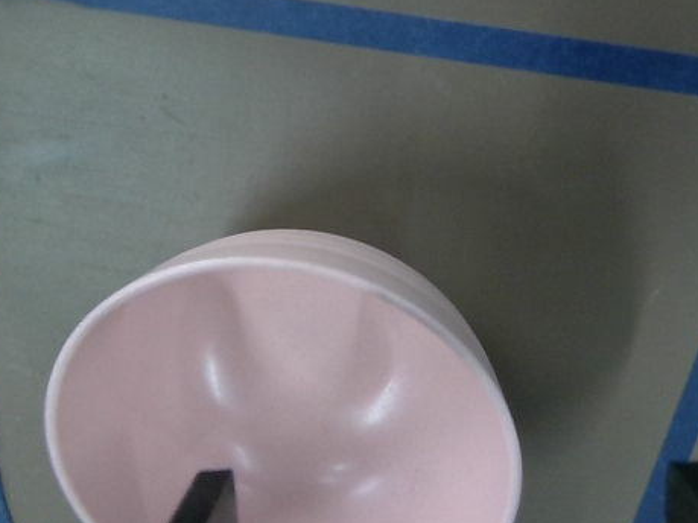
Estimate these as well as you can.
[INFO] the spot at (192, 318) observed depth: 9 inches
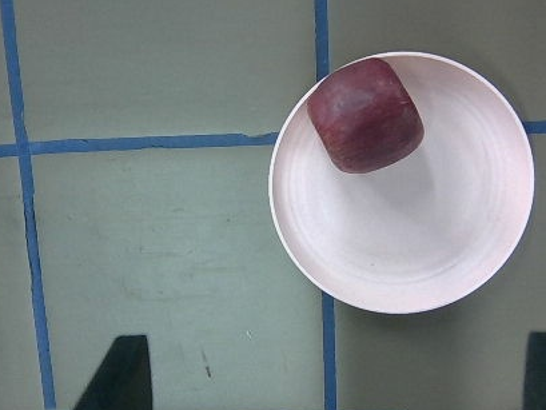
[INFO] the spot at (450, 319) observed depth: 20 inches
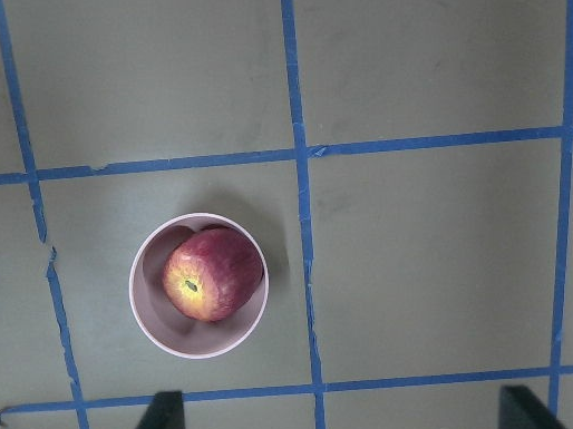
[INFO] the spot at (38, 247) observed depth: 19 inches
